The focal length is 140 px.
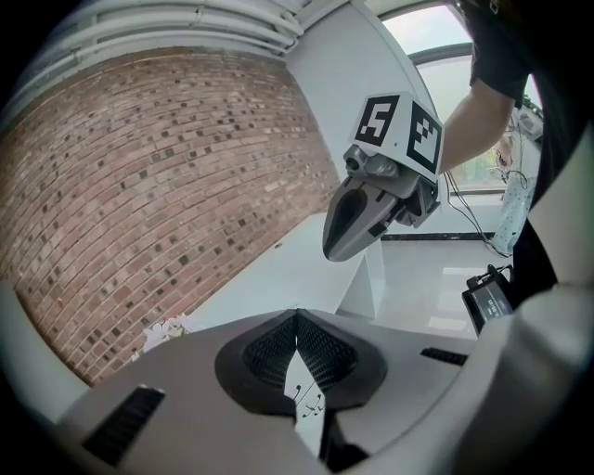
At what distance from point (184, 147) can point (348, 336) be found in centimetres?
99.3

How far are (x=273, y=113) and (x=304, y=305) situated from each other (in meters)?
1.43

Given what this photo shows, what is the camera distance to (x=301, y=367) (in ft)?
0.80

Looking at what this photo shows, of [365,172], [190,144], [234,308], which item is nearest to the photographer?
[365,172]

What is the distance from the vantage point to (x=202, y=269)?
66.7 centimetres

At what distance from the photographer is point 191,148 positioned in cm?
60.2

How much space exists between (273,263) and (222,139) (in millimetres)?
832

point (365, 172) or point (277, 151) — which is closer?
point (365, 172)

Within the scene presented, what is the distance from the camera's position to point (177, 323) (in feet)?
0.82

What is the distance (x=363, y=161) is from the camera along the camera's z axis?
0.14 metres

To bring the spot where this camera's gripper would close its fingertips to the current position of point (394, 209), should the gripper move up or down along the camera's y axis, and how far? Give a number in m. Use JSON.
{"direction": "up", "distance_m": 0.086}

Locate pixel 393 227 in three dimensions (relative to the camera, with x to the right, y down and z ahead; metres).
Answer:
(1.187, -0.138, 1.521)

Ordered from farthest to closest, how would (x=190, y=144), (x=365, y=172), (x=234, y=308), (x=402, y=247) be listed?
1. (x=402, y=247)
2. (x=190, y=144)
3. (x=234, y=308)
4. (x=365, y=172)

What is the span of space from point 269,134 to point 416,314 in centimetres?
176.2

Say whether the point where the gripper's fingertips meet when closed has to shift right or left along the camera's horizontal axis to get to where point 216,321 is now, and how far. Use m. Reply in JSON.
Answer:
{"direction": "left", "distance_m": 0.323}

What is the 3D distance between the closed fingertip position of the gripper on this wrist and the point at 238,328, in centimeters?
5.7

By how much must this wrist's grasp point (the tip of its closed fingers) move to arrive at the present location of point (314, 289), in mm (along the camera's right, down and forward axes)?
(50, 115, 338)

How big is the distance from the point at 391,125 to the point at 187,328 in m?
0.48

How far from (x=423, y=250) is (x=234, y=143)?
199.0cm

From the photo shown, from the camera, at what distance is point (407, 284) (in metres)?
1.02

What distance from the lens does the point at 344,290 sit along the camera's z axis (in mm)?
392

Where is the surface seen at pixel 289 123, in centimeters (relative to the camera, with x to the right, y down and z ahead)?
(-7.0, -107.3, 109.5)

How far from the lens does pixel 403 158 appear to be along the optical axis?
8.6 cm

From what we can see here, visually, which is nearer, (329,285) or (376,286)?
(329,285)

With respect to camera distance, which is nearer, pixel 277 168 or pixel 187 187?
pixel 187 187

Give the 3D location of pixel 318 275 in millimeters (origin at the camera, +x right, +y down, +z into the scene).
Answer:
(81, 133, 507)

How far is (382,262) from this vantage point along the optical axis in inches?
39.47
